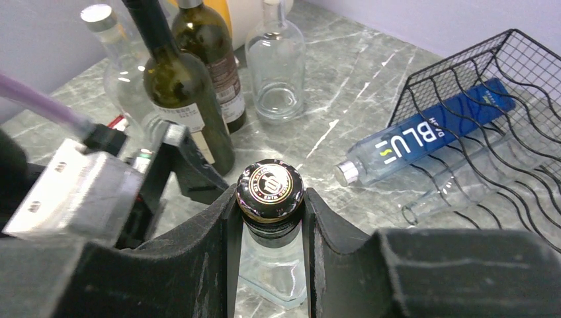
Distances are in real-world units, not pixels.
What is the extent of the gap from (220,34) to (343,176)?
245 millimetres

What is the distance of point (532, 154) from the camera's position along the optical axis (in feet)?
1.54

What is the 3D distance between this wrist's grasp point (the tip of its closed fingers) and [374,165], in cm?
26.7

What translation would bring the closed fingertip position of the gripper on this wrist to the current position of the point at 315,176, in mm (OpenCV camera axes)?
(53, 12, 313)

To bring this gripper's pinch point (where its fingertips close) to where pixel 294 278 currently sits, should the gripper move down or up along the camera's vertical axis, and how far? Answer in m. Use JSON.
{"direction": "down", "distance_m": 0.142}

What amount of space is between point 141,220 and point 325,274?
0.20m

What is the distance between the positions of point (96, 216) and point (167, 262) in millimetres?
94

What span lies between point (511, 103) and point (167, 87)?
506 millimetres

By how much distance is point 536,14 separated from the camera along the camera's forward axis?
464 millimetres

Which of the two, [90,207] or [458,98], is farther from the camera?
[458,98]

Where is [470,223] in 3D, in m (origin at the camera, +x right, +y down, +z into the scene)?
(0.269, 0.096, 0.415)

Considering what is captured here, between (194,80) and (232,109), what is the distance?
0.15 meters

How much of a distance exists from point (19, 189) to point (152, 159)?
0.266 feet

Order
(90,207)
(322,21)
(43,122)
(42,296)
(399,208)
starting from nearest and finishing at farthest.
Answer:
(42,296)
(90,207)
(399,208)
(43,122)
(322,21)

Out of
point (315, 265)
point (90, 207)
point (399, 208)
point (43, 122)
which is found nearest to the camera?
point (315, 265)

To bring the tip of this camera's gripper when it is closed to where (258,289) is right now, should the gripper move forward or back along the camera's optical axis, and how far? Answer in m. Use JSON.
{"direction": "forward", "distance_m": 0.220}

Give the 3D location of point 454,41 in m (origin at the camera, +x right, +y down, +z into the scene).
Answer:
(0.336, -0.232, 0.567)

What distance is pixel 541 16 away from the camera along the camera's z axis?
461mm

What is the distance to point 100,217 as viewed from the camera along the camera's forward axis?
0.419 ft

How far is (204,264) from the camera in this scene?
0.258 ft

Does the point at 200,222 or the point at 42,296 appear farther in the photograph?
the point at 200,222

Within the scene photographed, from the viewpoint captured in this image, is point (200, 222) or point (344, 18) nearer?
point (200, 222)

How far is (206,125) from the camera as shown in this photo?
1.161ft

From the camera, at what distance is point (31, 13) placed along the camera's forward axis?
51.0cm

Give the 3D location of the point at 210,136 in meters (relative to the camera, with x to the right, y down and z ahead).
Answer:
(-0.098, -0.028, 0.372)

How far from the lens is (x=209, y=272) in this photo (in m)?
0.08

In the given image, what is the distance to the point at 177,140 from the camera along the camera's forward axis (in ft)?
0.69
